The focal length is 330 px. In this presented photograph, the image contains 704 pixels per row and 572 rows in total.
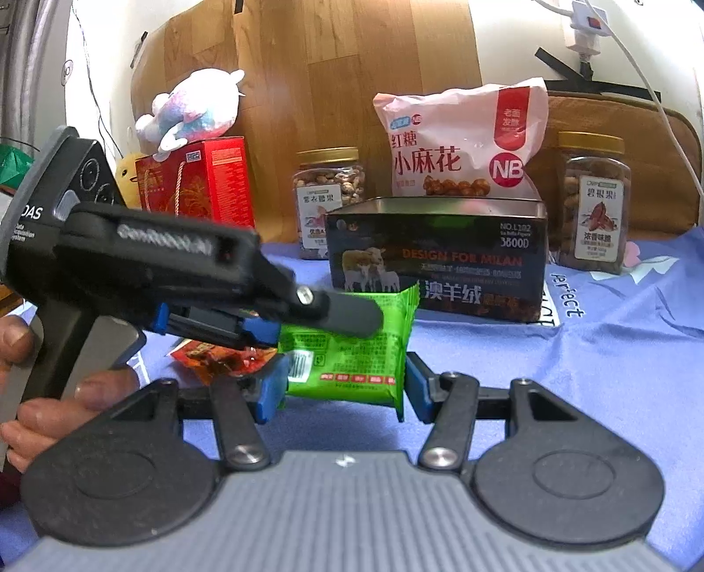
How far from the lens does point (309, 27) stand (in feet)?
1.35

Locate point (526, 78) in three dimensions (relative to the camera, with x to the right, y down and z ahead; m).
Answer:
(0.257, -0.288, 0.343)

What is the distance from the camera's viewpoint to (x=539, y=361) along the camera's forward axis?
184mm

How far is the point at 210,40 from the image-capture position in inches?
18.62

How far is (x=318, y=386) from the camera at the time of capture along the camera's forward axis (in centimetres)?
13.4

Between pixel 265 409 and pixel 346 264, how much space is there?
0.23 metres

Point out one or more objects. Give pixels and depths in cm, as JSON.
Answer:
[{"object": "blue cloth", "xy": [616, 352], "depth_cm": 16.8}, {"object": "plush toy", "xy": [194, 106], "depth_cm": 40.2}, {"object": "red gift box", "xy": [198, 185], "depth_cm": 45.6}, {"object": "open dark tin box", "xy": [440, 264], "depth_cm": 26.1}, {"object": "pink bag", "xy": [462, 145], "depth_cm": 35.4}, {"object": "green snack packet", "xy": [348, 357], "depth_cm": 13.7}]

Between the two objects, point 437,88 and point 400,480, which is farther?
point 437,88

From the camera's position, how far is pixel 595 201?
28.3cm

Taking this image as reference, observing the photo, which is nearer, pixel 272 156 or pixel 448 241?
pixel 448 241

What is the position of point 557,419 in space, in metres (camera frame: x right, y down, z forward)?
(0.055, 0.035, 0.066)

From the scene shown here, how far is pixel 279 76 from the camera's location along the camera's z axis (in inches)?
18.48

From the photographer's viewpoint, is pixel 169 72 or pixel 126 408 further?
pixel 169 72

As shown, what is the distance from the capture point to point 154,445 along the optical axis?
5.3 cm

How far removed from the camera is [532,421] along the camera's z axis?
63 millimetres

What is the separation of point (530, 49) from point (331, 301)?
474 millimetres

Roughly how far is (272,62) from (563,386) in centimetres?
59.4

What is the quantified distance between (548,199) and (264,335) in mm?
398
